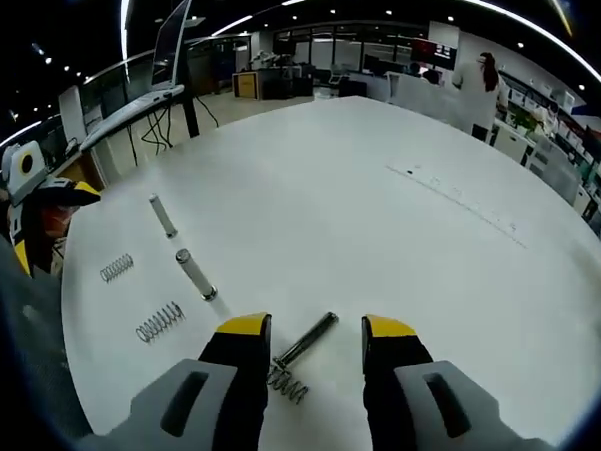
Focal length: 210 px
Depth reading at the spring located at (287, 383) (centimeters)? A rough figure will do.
The distance from the camera to the spring located at (287, 383) comes out to 12cm.

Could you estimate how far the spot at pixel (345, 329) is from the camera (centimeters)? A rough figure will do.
Seen from the camera, the spot at pixel (345, 329) lies at a depth of 15cm.

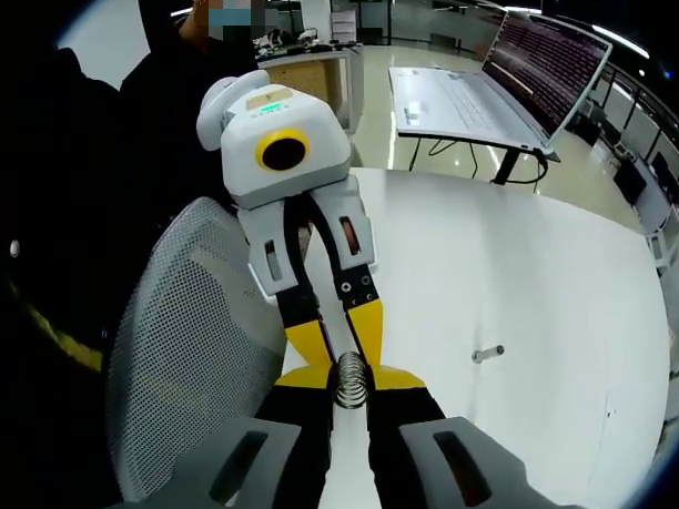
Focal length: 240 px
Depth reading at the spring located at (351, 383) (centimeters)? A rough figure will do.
The distance from the camera to the spring located at (351, 383) comes out to 10cm.

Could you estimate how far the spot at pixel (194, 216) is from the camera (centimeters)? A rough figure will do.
Seen from the camera, the spot at pixel (194, 216) lies at a depth of 19cm.

